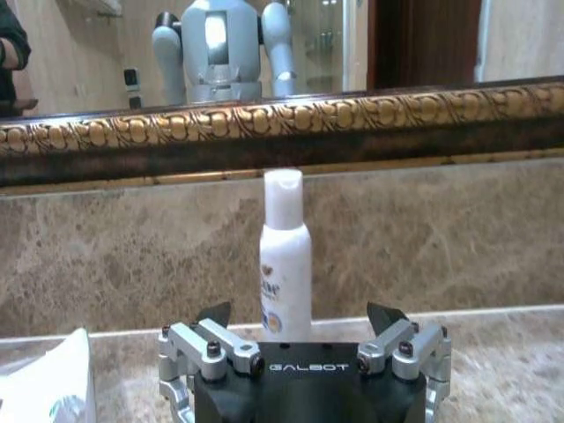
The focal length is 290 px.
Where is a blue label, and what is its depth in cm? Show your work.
Location: (272, 322)
Endpoints: (262, 317), (282, 327)
Size in pixels = √((282 - 262)² + (327 - 317)²) = 22 px
Physical size ≈ 1.6 cm
Depth = focal length · physical size / size in pixels = 290 · 1.6 / 22 = 21.1 cm
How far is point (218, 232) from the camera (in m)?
0.300
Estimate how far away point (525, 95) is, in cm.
26.3
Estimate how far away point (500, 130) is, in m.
0.271
